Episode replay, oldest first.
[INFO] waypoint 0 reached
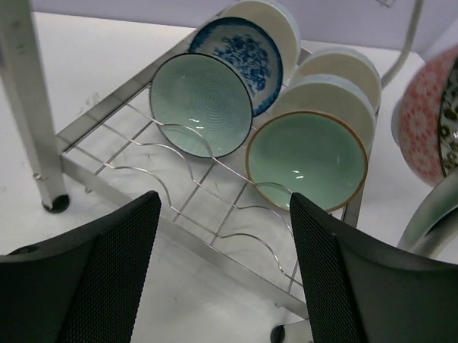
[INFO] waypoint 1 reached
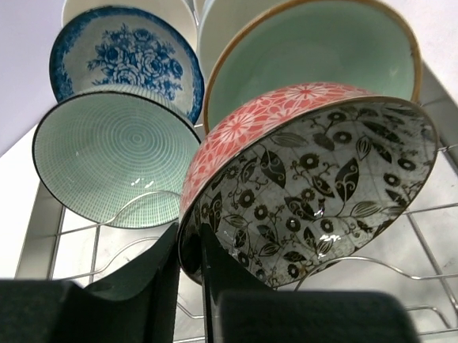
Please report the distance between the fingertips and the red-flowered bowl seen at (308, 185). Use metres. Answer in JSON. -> {"result_m": 0.074}
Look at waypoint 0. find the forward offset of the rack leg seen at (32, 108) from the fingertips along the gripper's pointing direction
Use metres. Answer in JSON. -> {"result_m": 0.056}
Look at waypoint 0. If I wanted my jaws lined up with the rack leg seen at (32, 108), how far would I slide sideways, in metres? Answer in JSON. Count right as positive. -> {"right_m": -0.119}
